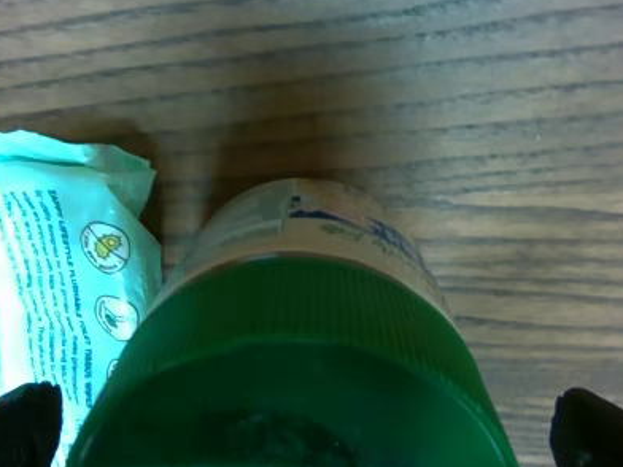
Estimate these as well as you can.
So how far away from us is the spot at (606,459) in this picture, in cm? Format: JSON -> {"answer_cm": 7.9}
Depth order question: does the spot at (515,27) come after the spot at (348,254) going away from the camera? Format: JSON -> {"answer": true}
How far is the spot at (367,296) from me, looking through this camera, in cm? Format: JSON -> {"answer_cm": 7.9}
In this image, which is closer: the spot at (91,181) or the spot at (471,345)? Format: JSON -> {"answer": "spot at (91,181)"}
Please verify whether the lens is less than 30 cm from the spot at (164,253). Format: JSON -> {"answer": true}
